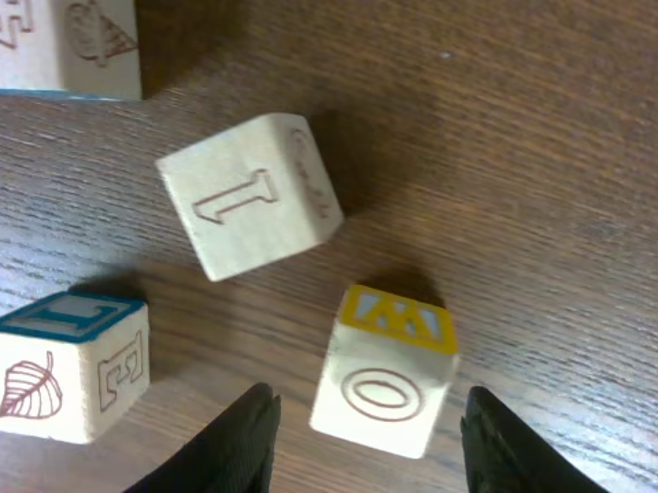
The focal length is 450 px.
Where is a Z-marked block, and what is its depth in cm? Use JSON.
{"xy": [65, 348], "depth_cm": 11.1}
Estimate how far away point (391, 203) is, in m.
0.12
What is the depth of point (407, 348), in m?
0.10
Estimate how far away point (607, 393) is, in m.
0.13
